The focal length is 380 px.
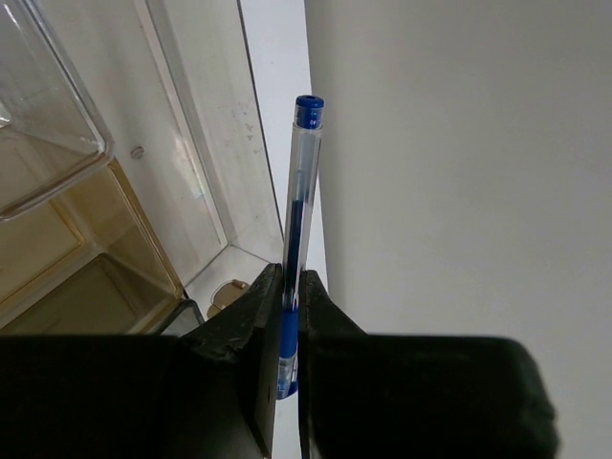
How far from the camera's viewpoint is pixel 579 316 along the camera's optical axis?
32.2 cm

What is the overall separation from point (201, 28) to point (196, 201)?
0.340 feet

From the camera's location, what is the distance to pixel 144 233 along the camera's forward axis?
6.06 inches

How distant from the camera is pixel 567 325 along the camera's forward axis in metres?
0.336

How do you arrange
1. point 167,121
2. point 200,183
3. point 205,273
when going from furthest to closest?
point 205,273
point 200,183
point 167,121

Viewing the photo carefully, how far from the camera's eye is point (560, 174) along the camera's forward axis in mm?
260

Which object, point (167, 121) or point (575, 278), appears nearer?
point (167, 121)

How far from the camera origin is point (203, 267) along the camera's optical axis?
282 mm

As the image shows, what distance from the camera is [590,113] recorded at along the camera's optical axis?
22.9cm

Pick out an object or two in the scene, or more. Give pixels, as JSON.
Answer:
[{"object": "small clear plastic box", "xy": [59, 124]}]

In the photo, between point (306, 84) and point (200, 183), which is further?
point (306, 84)

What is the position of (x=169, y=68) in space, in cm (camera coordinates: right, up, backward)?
(-7.2, 8.7, -19.8)

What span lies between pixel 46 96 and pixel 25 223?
0.194ft

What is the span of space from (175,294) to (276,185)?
0.173 meters

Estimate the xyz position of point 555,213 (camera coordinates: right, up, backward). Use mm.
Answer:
(188, 15, -280)

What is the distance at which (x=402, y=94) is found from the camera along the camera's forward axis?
294 mm

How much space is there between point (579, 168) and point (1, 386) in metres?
0.310

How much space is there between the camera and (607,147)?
23.4cm
